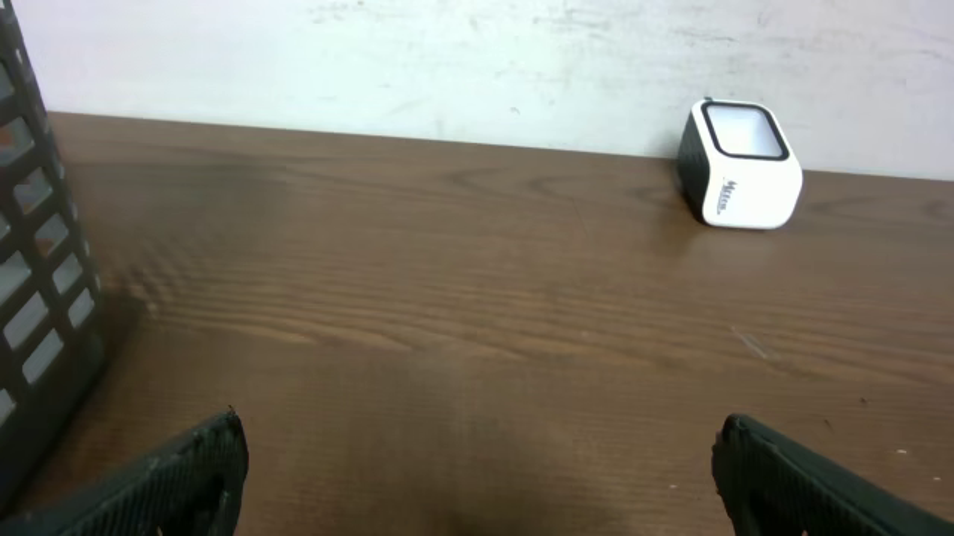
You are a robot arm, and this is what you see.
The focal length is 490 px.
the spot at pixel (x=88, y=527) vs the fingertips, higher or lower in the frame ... lower
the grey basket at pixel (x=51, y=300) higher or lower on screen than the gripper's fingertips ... higher
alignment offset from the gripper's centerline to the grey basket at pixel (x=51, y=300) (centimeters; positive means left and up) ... [+23.0, -5.6]
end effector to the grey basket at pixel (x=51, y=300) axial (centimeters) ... 15.1
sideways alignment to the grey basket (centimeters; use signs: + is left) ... +23.0
